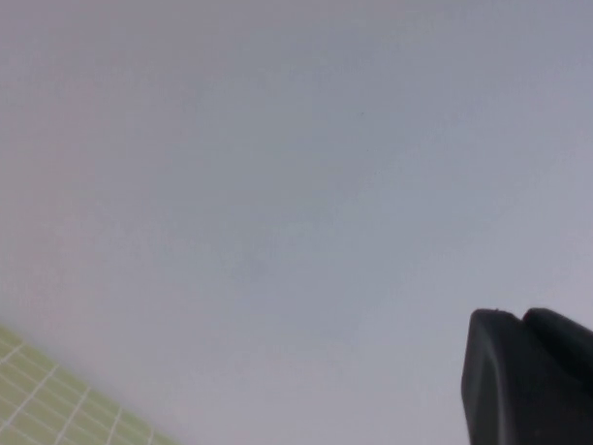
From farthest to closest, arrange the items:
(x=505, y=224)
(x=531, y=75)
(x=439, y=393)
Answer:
(x=439, y=393)
(x=505, y=224)
(x=531, y=75)

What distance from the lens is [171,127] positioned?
12.43 inches

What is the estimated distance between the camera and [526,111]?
299 mm

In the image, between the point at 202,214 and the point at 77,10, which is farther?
the point at 202,214

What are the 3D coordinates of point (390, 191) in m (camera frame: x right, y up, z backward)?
(0.052, 0.017, -0.324)

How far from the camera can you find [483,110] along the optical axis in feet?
0.983

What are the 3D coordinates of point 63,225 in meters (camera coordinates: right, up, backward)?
(-0.137, -0.002, -0.350)

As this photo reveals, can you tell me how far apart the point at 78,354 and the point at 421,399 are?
0.232 m

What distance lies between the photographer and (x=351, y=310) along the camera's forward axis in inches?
14.34

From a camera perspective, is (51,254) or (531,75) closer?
(531,75)

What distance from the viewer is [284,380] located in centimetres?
39.6

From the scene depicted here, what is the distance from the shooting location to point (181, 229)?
34.5cm

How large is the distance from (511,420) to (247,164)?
0.260 metres

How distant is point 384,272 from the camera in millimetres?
350

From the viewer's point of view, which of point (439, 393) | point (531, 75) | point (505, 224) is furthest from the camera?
point (439, 393)

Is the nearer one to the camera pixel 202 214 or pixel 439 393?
pixel 202 214

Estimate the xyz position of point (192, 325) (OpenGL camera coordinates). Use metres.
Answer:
(-0.067, -0.066, -0.379)

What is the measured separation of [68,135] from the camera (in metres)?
0.323

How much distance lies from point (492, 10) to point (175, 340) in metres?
0.268

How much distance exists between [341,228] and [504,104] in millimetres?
108

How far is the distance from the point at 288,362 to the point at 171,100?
0.184m

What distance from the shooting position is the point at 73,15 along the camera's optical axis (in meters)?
0.292

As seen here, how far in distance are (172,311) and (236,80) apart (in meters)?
0.156
